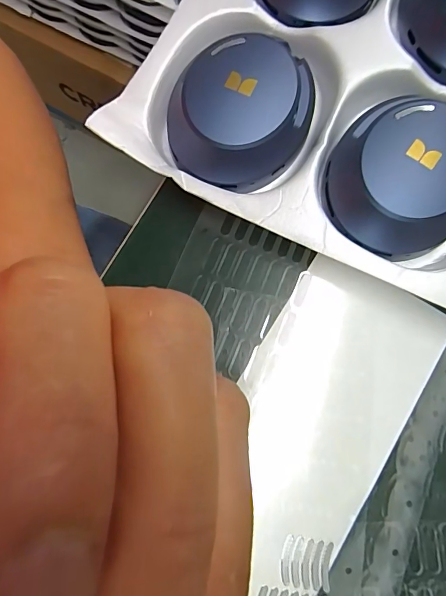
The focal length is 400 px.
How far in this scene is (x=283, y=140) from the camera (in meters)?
0.20

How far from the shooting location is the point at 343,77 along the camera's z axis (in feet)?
0.72

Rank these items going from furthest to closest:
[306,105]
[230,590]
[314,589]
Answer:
1. [306,105]
2. [314,589]
3. [230,590]

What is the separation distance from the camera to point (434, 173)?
0.19 meters

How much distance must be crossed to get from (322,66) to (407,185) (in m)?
0.09

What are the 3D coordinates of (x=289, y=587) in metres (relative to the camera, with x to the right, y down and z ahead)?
(0.029, 0.128, 0.183)

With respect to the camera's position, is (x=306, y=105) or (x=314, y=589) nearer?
(x=314, y=589)

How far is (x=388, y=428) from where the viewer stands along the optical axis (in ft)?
0.65

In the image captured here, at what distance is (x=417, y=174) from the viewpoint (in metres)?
0.19

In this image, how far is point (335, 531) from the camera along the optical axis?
0.616 feet

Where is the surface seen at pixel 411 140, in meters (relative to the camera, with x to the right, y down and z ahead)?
(0.091, -0.077, 0.195)

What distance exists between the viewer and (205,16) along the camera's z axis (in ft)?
0.74

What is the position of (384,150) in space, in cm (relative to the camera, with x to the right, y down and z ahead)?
(7.9, -7.2, 19.6)

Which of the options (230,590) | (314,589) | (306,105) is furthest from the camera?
(306,105)

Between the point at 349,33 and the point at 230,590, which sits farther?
the point at 349,33

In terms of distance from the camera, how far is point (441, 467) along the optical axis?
7.73 inches

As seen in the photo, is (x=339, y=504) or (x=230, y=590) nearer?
(x=230, y=590)

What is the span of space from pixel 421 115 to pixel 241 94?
9.0 centimetres

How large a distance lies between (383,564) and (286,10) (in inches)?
11.68

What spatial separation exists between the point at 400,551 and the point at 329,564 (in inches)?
1.32

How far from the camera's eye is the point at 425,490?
19.4 centimetres

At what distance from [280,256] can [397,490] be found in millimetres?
125

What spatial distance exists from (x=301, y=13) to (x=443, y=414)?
0.766 ft
